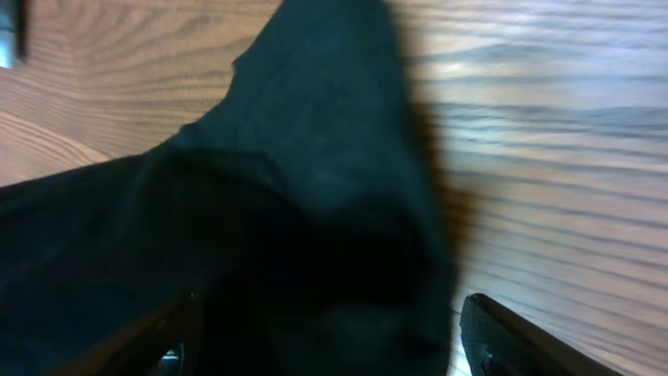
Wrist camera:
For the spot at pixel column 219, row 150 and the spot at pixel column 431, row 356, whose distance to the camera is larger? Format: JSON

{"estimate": "spot at pixel column 219, row 150"}

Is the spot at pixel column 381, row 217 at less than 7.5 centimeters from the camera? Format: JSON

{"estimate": false}

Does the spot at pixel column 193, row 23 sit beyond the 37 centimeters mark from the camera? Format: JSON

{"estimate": false}

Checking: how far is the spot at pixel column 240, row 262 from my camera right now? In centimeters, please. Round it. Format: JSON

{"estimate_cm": 20}

